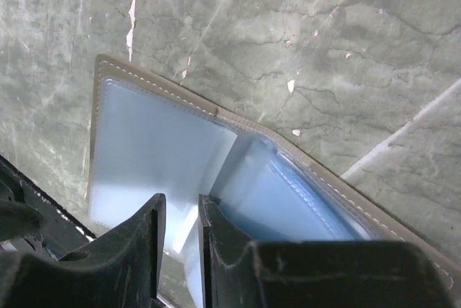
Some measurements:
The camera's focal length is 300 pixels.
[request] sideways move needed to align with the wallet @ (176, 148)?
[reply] Left by 3 millimetres.
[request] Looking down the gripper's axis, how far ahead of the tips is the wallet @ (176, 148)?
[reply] ~25 millimetres.
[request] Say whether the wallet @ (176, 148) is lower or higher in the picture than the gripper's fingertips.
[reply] Higher.
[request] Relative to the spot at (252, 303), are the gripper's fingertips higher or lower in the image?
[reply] Higher.
